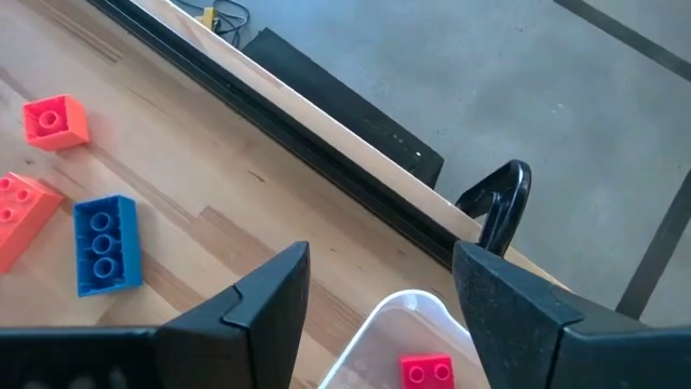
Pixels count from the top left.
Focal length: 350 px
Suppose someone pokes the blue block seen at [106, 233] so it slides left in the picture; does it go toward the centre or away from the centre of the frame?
away from the centre
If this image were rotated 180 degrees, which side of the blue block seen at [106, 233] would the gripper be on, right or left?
left
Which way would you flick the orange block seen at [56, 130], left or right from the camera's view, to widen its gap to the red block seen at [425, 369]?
left
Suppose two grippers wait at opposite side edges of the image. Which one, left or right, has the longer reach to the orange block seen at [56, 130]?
right
